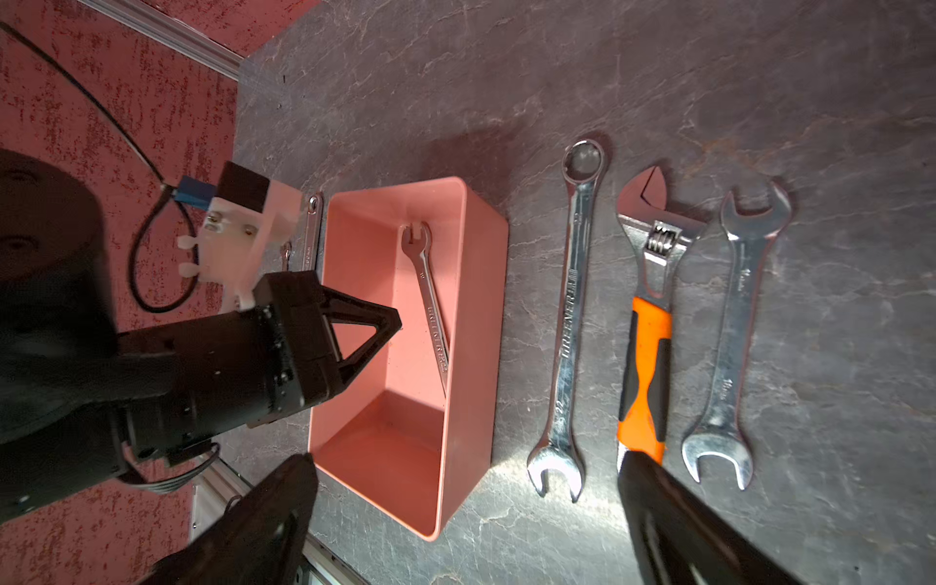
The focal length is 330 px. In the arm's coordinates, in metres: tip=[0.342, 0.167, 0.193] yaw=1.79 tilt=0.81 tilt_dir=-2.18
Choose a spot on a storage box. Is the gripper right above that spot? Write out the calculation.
Storage box: at (398, 439)
Spot straight below the gripper: (608, 383)
Error right in the image: about -0.207 m
Error up in the image: about -0.074 m
Image right, in the arm's axes = (cos(yaw), sin(yaw)) = (cos(1.79), sin(1.79)) = (-0.217, 0.976)
Image up, in the arm's axes = (-sin(yaw), cos(yaw)) = (-0.976, -0.217)
Move = error right * image right + error up * image up = -0.207 * (-0.217, 0.976) + (-0.074) * (-0.976, -0.217) = (0.117, -0.186) m
Goal = tip + move = (0.342, 0.167) + (0.117, -0.186) = (0.459, -0.019) m
Length of the move = sqrt(0.117^2 + (-0.186)^2) = 0.220 m
Lined up (within 0.02 m)? 0.220 >= 0.02, so no
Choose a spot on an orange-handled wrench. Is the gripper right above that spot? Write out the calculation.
Orange-handled wrench: at (661, 232)
Spot straight below the gripper: (608, 383)
Error right in the image: about 0.039 m
Error up in the image: about 0.099 m
Image right, in the arm's axes = (cos(yaw), sin(yaw)) = (cos(1.79), sin(1.79)) = (-0.217, 0.976)
Image up, in the arm's axes = (-sin(yaw), cos(yaw)) = (-0.976, -0.217)
Move = error right * image right + error up * image up = 0.039 * (-0.217, 0.976) + 0.099 * (-0.976, -0.217) = (-0.105, 0.017) m
Goal = tip + move = (0.342, 0.167) + (-0.105, 0.017) = (0.237, 0.184) m
Length of the move = sqrt((-0.105)^2 + 0.017^2) = 0.106 m
Lined up (within 0.02 m)? 0.106 >= 0.02, so no
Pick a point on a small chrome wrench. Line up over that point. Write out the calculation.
Small chrome wrench: at (414, 246)
Spot straight below the gripper: (608, 383)
Error right in the image: about -0.186 m
Error up in the image: about 0.116 m
Image right, in the arm's axes = (cos(yaw), sin(yaw)) = (cos(1.79), sin(1.79)) = (-0.217, 0.976)
Image up, in the arm's axes = (-sin(yaw), cos(yaw)) = (-0.976, -0.217)
Move = error right * image right + error up * image up = -0.186 * (-0.217, 0.976) + 0.116 * (-0.976, -0.217) = (-0.073, -0.207) m
Goal = tip + move = (0.342, 0.167) + (-0.073, -0.207) = (0.269, -0.040) m
Length of the move = sqrt((-0.073)^2 + (-0.207)^2) = 0.219 m
Lined up before the move (within 0.02 m)? 0.219 >= 0.02, so no
